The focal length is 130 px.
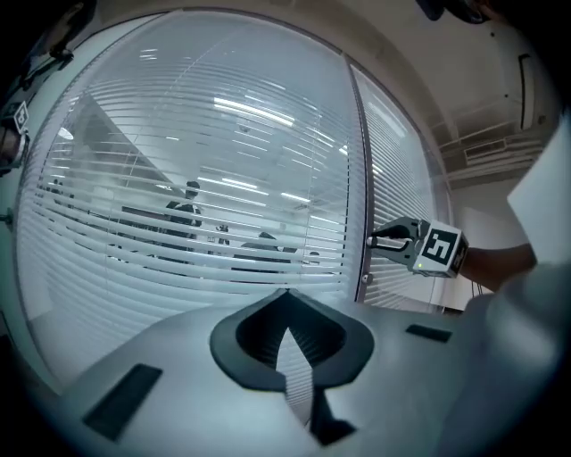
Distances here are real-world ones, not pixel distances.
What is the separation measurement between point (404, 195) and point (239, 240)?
2.170ft

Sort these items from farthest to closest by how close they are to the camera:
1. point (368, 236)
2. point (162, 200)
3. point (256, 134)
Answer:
point (368, 236), point (256, 134), point (162, 200)

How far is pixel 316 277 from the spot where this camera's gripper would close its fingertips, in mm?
180

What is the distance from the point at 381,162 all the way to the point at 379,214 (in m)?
0.20

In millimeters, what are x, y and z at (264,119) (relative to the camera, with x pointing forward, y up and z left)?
(237, 228, 46)

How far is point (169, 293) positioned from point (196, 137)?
0.874ft

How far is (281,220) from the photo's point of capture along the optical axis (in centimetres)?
25.1

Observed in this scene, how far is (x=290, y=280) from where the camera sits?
24.8 centimetres

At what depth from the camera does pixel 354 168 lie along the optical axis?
332 mm

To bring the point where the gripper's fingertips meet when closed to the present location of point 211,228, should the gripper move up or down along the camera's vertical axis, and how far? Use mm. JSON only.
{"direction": "up", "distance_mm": 51}

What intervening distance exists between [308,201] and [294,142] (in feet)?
0.44

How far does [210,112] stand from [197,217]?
0.20 metres

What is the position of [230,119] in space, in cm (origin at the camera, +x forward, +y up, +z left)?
(20.7, 20.9, 10.8)

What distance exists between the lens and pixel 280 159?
25.0 cm

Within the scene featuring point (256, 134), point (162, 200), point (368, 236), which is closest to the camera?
point (162, 200)

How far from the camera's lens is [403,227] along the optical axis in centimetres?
23.6

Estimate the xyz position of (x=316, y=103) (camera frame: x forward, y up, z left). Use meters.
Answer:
(0.293, 0.345, -0.083)

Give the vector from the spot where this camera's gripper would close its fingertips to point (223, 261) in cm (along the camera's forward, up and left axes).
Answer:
(9.3, -0.3, 11.0)

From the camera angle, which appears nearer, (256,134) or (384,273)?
(256,134)

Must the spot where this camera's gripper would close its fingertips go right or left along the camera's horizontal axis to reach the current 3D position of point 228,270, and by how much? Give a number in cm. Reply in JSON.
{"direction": "left", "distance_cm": 10.3}

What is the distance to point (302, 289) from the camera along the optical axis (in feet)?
0.85

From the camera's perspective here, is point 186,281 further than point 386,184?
No

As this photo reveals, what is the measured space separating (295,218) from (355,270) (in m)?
0.21

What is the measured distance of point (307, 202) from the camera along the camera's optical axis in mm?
276

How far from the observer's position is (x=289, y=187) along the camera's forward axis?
0.26 m

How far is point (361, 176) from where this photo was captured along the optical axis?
0.33 metres

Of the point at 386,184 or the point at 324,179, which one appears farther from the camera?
the point at 386,184
